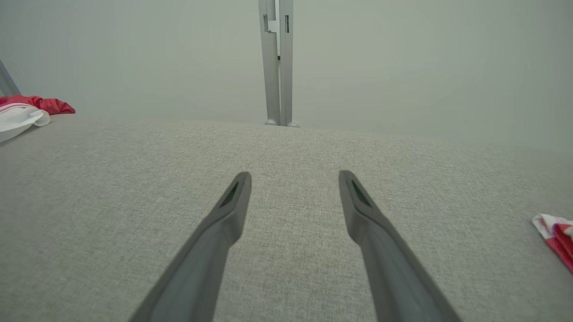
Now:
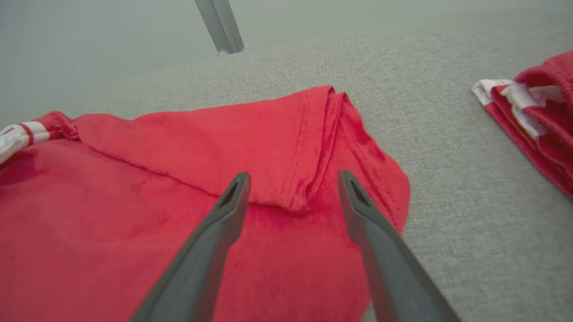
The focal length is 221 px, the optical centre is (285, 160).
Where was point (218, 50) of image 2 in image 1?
[268, 117]
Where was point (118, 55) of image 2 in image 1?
[180, 98]
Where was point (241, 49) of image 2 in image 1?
[288, 123]
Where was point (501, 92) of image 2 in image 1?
[564, 230]
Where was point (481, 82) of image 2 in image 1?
[541, 216]
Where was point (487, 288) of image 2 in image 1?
out of view
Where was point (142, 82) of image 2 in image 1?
[210, 130]
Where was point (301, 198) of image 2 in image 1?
hidden
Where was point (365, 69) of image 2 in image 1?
[424, 175]
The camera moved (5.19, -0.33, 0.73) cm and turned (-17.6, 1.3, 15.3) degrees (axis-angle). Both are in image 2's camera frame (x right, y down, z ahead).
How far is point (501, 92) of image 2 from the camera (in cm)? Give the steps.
Same point in image 1: (564, 230)
Lens distortion: too large to triangulate
Estimated depth ≈ 14.6 cm
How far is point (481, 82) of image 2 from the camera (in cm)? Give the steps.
Same point in image 1: (541, 216)
Lens distortion: too large to triangulate
Estimated depth ≈ 16.1 cm
